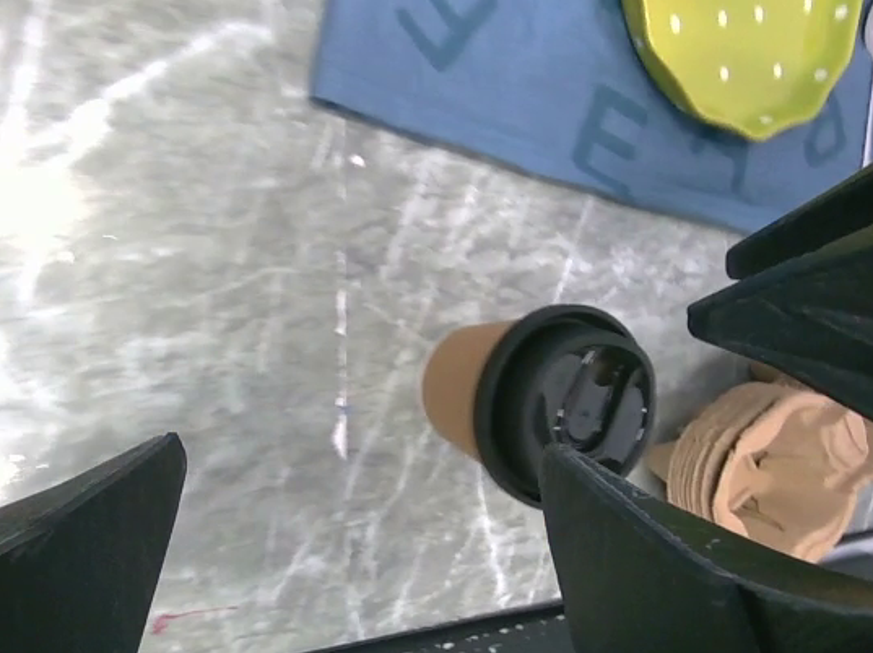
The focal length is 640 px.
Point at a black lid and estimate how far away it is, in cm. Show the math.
Pixel: (569, 377)
Opposite edges: (474, 429), (651, 367)
Apparent size = sqrt((651 - 474)^2 + (429 - 367)^2) = 188 px
True size: about 8.0 cm
Distance from the camera = focal length * true size / apparent size = 640 * 8.0 / 188 = 27.2 cm
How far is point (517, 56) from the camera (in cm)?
33.9
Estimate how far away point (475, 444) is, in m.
0.259
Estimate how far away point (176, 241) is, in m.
0.289
